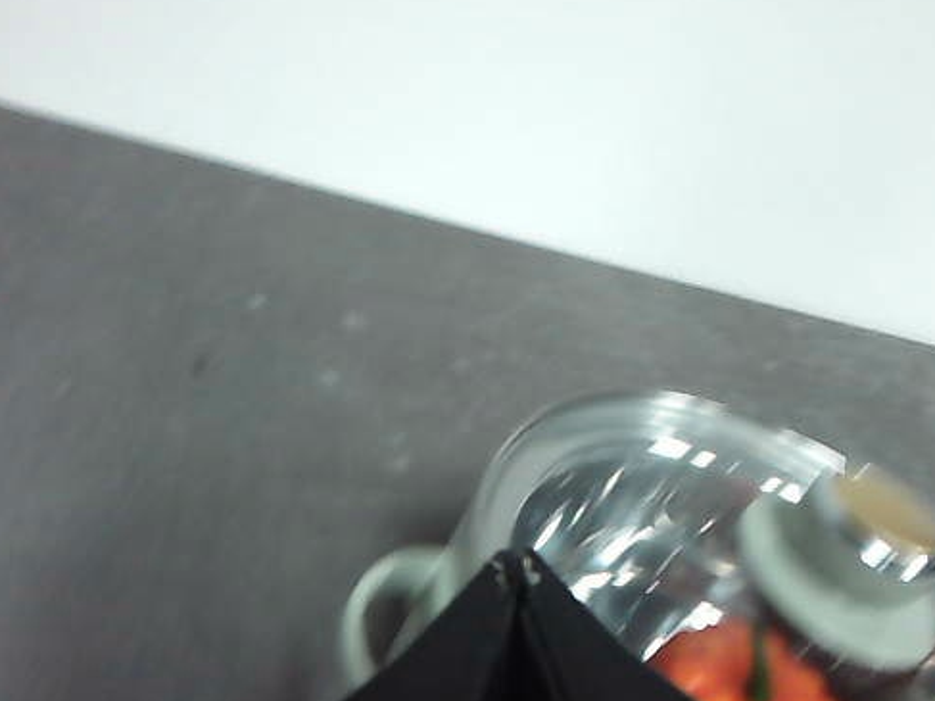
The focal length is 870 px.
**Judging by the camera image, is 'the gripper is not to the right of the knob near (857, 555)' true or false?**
True

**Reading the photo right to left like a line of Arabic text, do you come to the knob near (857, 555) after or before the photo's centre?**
Before

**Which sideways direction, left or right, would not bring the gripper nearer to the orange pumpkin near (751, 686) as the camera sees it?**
Left

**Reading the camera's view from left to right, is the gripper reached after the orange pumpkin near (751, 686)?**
No

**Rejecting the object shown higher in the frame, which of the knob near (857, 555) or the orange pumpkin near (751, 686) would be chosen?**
The orange pumpkin

